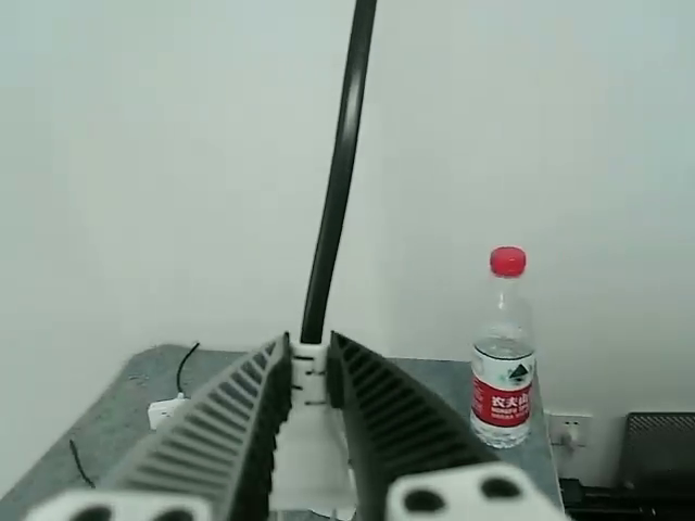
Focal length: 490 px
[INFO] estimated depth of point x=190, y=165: 0.600 m
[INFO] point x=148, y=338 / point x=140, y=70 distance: 0.383 m
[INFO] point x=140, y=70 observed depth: 0.554 m
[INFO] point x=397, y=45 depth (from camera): 0.509 m
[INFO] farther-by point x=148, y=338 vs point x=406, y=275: 0.097 m
